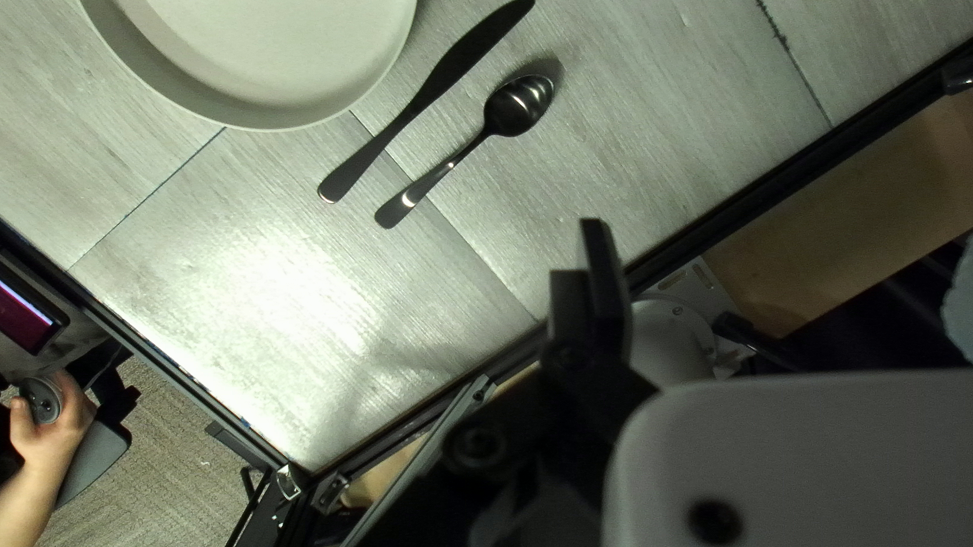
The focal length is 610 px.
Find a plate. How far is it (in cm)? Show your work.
Position in the image: (253, 24)
Endpoints: (99, 34), (407, 34)
Apparent span = 407 - 99 = 308 px
True span: about 22.7 cm
Distance = focal length * true span / apparent span = 610 * 22.7 / 308 = 45.0 cm
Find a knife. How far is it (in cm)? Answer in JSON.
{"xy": [490, 31], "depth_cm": 47.3}
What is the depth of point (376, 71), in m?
0.471
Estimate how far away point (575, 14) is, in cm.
47.1
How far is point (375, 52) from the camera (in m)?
0.475
